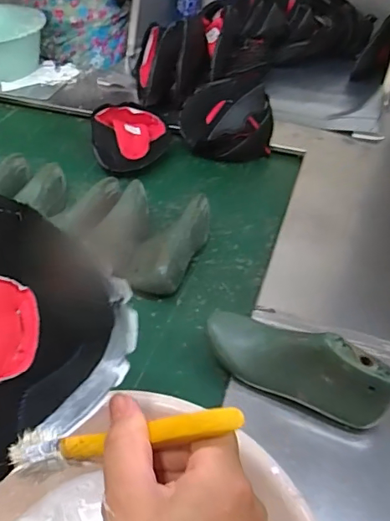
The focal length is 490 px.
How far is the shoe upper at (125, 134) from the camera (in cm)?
105.6
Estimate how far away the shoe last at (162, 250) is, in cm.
80.2
